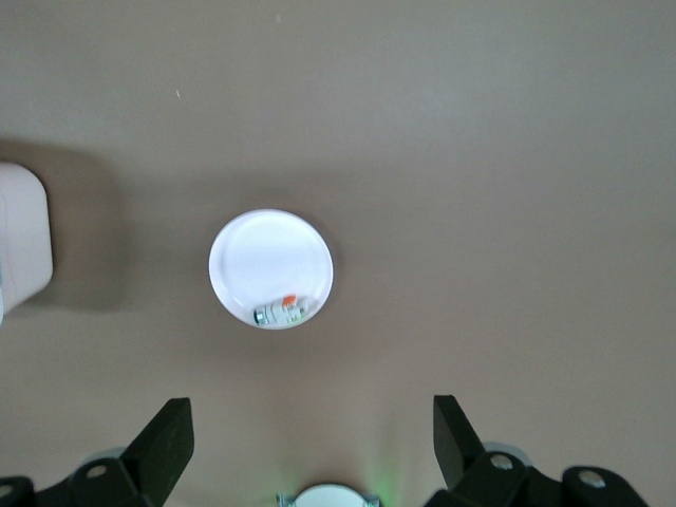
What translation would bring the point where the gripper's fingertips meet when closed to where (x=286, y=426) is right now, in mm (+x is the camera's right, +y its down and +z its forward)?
(-82, 237, 543)

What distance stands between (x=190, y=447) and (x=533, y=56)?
0.589 meters

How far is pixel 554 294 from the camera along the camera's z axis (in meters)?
0.621

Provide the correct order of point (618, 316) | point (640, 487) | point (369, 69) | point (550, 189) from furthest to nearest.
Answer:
point (640, 487) → point (618, 316) → point (550, 189) → point (369, 69)

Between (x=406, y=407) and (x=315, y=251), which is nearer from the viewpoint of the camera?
(x=315, y=251)

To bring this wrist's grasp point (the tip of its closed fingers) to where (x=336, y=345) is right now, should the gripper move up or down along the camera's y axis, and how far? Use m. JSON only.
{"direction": "down", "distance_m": 0.086}

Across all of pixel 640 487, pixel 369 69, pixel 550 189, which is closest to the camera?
pixel 369 69

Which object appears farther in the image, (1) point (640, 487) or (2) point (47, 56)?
(1) point (640, 487)

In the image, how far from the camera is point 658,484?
71.7 cm

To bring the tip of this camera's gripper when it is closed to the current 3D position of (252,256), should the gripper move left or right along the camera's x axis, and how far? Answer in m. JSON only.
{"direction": "left", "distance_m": 0.120}

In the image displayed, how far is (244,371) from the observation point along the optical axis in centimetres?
67.7

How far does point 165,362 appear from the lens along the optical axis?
67.8 centimetres

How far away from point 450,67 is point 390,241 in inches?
9.79

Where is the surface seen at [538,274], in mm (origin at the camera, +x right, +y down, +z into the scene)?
(298, 28, 613)

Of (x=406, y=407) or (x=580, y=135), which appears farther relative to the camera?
(x=406, y=407)

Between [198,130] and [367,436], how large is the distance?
0.565 m

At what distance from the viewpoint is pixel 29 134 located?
57.7 centimetres

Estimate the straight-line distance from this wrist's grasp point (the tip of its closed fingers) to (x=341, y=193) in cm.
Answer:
45.0

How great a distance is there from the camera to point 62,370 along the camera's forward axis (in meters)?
0.689

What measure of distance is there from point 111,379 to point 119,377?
0.016 m

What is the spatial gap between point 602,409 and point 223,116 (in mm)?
759

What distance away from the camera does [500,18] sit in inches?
20.36

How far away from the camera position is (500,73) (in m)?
0.535

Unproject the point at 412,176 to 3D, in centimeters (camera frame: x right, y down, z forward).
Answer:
(10.2, -11.1, 57.8)

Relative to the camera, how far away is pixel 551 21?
51.6cm

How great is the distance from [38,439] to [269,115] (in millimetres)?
712

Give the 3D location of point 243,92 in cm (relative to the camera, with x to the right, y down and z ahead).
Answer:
(-13.1, -22.1, 55.3)
